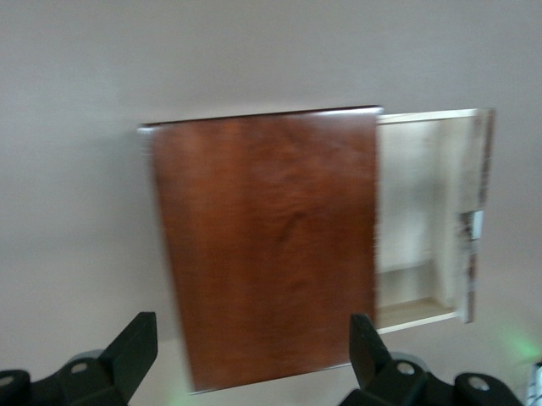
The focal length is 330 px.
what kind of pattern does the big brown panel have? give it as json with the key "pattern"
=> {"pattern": "wood grain"}
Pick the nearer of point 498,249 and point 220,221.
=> Point 220,221
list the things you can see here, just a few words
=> brown wooden box, black gripper fingers, light grey surface
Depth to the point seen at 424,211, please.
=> ~65 cm
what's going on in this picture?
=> a blurry view past two black gripper fingers shows a wooden box-like object with a reddish-brown panel and a pale, open inside, against a plain light grey surface.
